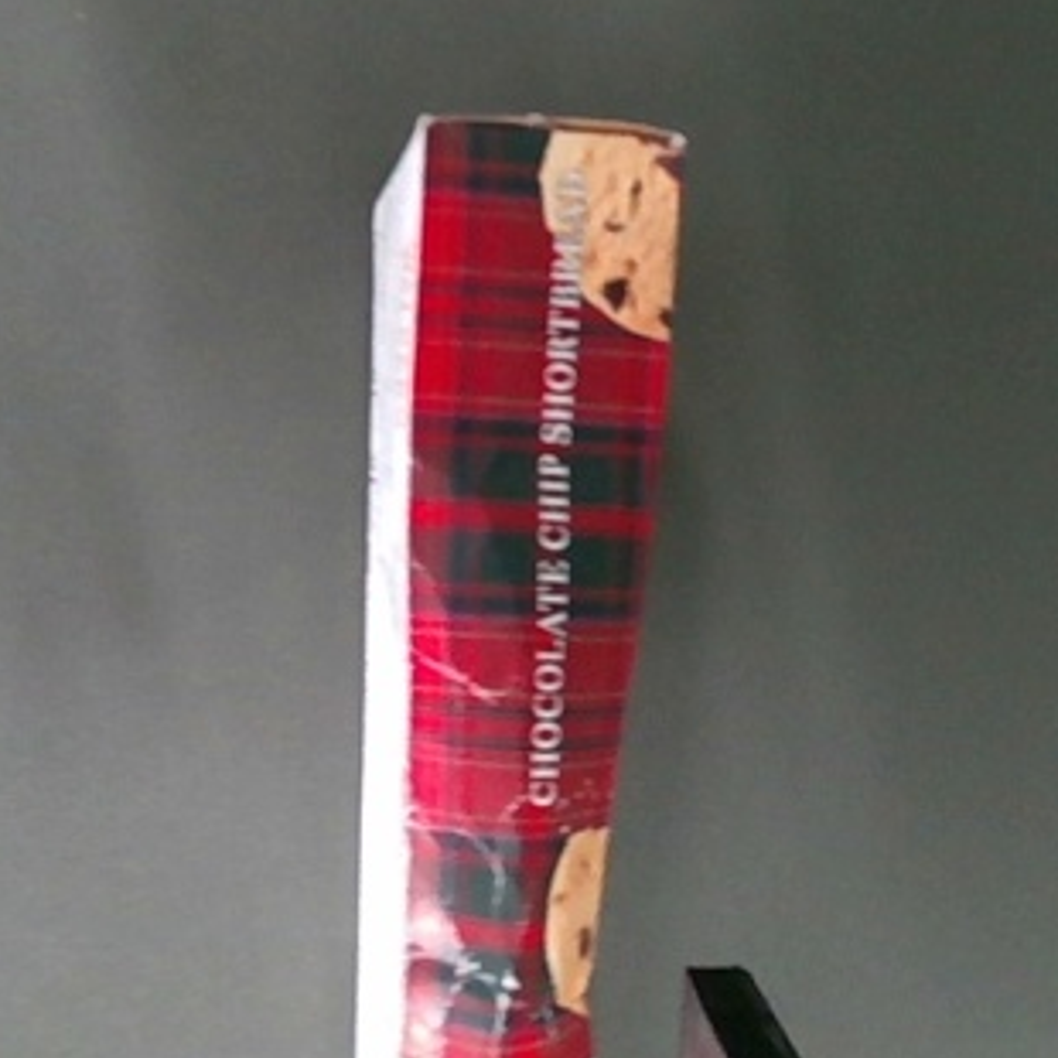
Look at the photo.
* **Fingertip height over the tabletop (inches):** 4.5
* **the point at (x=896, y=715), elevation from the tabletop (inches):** 0.0
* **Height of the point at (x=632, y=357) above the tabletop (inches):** 3.3
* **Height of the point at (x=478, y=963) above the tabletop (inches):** 3.5
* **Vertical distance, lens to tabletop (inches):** 10.7
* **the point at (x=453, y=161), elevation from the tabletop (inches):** 3.2
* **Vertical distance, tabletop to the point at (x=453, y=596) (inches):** 3.4
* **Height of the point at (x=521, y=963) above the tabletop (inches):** 3.5
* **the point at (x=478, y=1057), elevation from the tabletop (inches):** 3.5
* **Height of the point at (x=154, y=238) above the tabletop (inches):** 0.0
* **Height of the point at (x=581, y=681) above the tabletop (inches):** 3.4
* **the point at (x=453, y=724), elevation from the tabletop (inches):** 3.4
